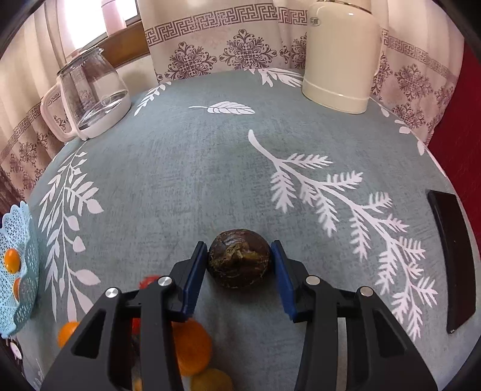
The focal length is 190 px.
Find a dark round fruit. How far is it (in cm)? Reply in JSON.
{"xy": [239, 254], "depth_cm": 10.0}
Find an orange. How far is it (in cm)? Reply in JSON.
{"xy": [192, 341], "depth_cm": 7.2}
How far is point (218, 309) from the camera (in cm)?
10.7
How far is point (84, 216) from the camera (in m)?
0.164
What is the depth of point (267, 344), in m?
0.089
